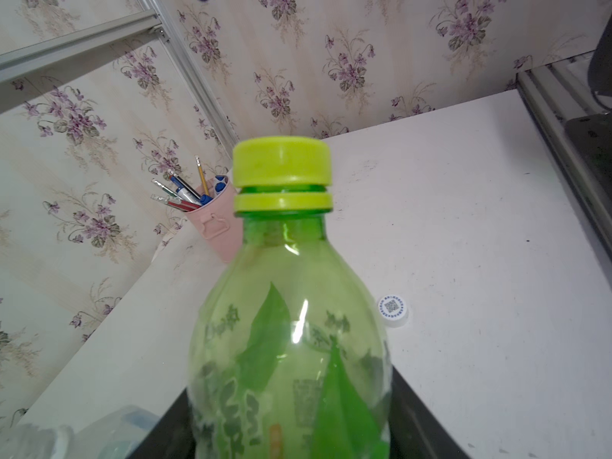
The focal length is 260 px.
[request] Is the yellow-green cap near (273, 161) or the pink pen cup near (215, 220) nearer my end effector?
[reply] the yellow-green cap
